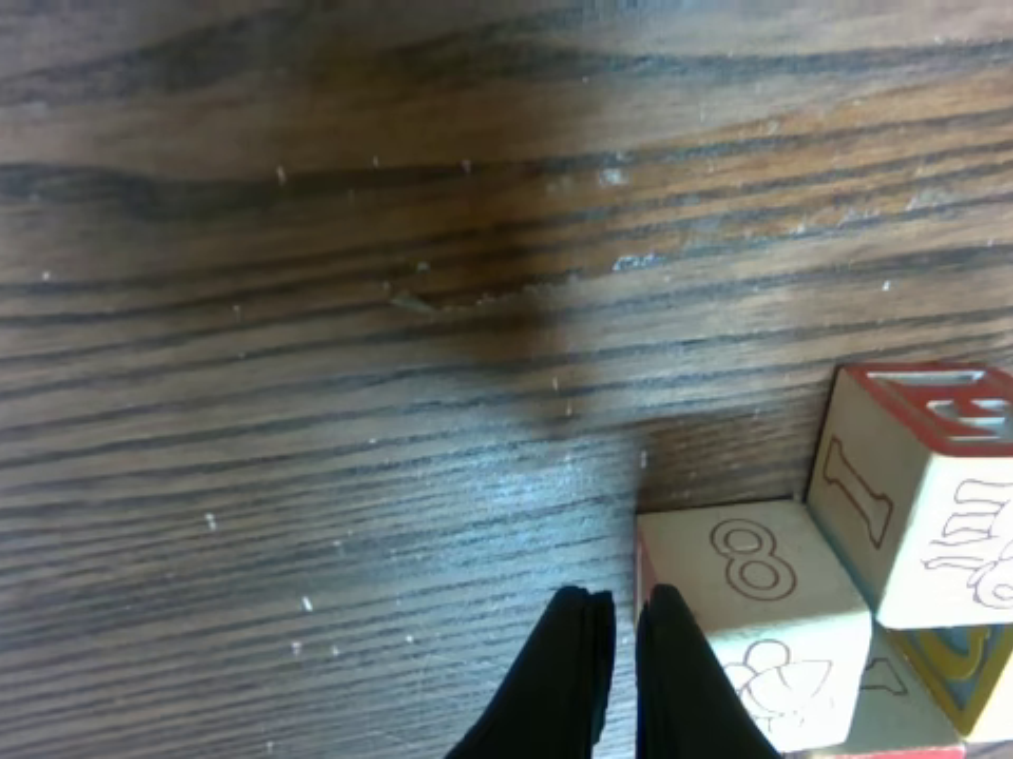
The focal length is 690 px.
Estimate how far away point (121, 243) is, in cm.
9.1
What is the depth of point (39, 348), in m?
0.095
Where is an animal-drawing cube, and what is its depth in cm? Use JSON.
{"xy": [963, 477], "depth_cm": 9.1}
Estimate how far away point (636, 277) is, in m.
0.104
